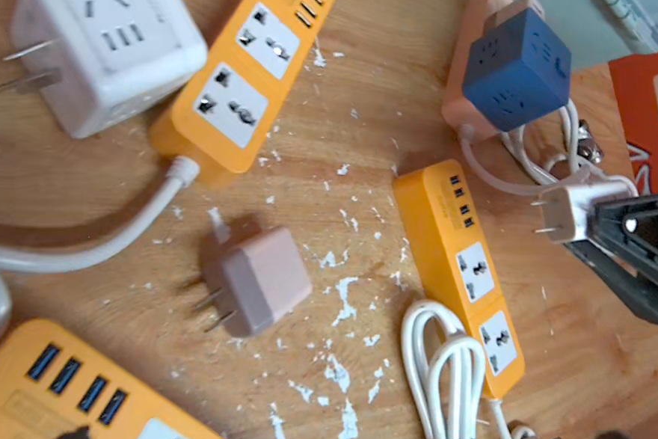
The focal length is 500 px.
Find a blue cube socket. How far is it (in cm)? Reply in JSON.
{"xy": [518, 64], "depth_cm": 36.6}
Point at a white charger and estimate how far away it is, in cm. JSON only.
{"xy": [105, 37], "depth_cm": 20.3}
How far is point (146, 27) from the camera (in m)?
0.215
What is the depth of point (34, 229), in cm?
22.1
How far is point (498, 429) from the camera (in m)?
0.362
